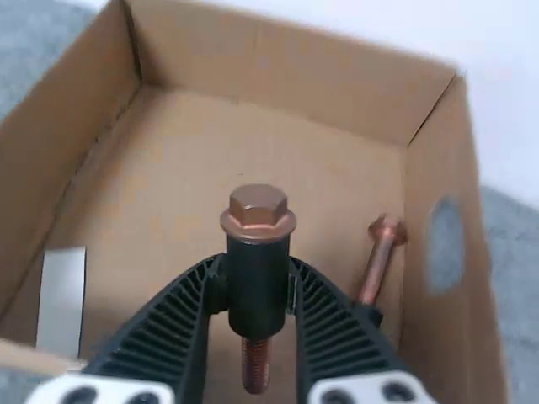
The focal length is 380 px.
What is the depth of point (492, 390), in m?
0.12
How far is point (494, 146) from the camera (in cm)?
24.1
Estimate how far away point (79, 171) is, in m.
0.20
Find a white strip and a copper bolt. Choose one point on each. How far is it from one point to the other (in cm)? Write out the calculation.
White strip: pixel (64, 268), depth ≈ 18.3 cm
Copper bolt: pixel (386, 231), depth ≈ 20.6 cm
Gap across the image ≈ 16.2 cm
Depth gap = 20.6 - 18.3 = 2.3 cm
Total distance = √(gap across the image² + depth gap²) = √(16.2² + 2.3²) = 16.4 cm
